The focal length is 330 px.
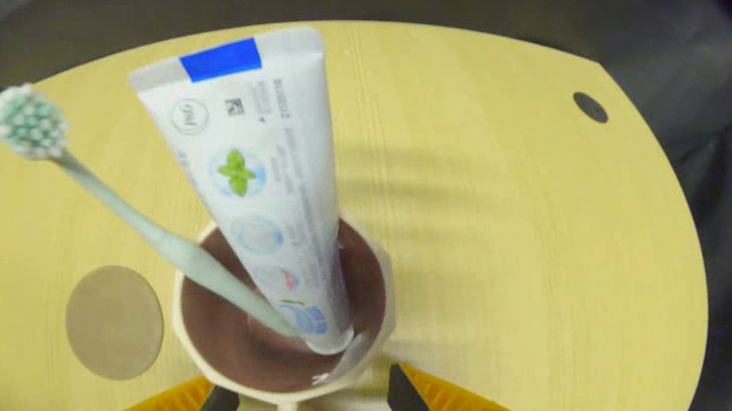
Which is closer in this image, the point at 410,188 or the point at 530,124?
the point at 410,188

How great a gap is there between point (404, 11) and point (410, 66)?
0.392 ft

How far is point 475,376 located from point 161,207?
0.863ft

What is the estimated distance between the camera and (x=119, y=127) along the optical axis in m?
0.237

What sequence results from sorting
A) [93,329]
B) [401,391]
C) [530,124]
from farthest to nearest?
1. [530,124]
2. [93,329]
3. [401,391]

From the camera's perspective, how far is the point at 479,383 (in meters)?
0.176

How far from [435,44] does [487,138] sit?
16.0cm

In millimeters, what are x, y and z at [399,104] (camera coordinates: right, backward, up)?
(32, -274, 102)

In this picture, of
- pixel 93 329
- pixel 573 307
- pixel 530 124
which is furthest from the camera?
pixel 530 124

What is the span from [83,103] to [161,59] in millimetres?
114

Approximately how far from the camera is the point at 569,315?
20.3 centimetres

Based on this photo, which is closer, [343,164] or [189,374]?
[189,374]

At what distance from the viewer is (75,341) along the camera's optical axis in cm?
14.6

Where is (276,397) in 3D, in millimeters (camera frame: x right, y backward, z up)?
(-28, -87, -73)

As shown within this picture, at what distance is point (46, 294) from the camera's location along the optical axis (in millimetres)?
156

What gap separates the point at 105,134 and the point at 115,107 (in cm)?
4.4

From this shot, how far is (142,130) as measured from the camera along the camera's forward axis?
0.237 meters

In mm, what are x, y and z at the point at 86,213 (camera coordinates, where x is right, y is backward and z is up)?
(-231, -194, -1)

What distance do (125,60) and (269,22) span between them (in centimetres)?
19.5

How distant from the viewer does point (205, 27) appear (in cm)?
31.2

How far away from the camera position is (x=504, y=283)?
21.0 centimetres

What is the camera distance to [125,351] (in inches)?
6.04

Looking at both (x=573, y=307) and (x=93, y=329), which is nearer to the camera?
(x=93, y=329)
